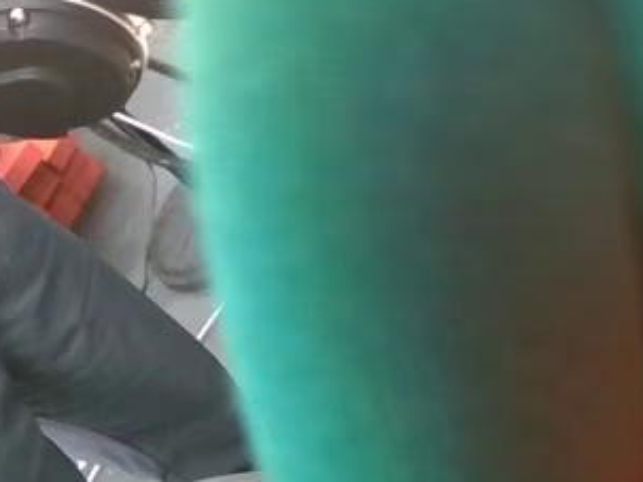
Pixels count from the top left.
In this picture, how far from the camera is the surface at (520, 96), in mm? Approximately 52 mm.
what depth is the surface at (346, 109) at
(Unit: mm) 54 mm from the camera.
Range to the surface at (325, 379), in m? Looks like 0.058 m.
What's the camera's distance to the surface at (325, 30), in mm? Its depth is about 53 mm.
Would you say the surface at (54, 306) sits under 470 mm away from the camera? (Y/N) N
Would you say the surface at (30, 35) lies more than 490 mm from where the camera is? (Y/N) N
